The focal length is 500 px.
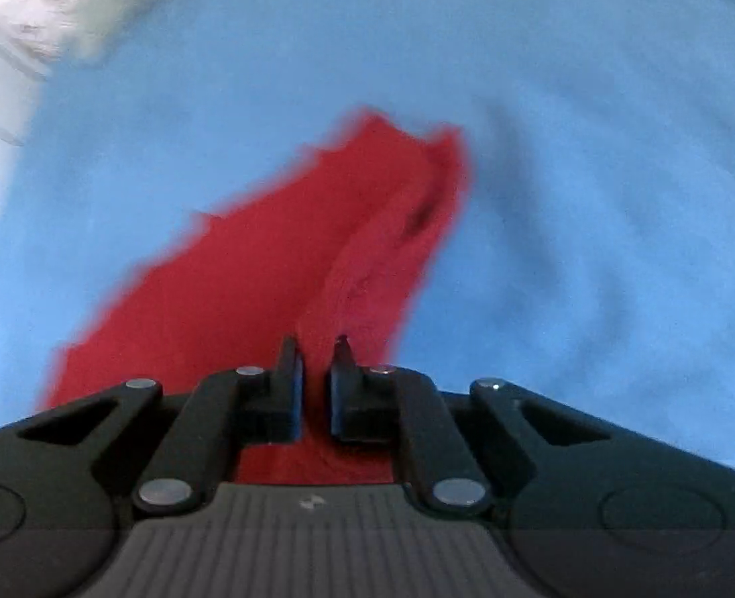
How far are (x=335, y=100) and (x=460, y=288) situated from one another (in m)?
0.19

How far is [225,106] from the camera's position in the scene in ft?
1.44

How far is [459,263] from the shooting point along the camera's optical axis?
236mm

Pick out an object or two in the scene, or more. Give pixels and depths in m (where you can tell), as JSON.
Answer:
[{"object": "red cloth", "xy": [249, 286]}, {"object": "bedsheet", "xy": [605, 118], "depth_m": 0.217}]

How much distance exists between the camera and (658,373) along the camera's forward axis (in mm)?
167

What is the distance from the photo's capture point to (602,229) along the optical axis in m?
0.20

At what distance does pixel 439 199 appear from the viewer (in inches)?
9.46

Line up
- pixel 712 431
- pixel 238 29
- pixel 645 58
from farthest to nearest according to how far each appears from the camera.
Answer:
pixel 238 29, pixel 645 58, pixel 712 431

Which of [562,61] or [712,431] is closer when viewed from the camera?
[712,431]

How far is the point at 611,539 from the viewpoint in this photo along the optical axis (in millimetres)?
51

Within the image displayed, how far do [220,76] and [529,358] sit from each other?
1.447 feet

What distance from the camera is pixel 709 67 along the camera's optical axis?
0.19m

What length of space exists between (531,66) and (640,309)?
157 millimetres

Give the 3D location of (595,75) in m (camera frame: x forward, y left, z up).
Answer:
(0.228, -0.125, 0.114)

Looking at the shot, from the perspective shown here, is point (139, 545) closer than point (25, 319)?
Yes

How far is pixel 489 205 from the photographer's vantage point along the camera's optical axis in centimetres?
24.0

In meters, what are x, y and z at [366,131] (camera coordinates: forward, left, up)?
(0.288, 0.000, 0.100)

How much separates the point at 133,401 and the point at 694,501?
0.304ft
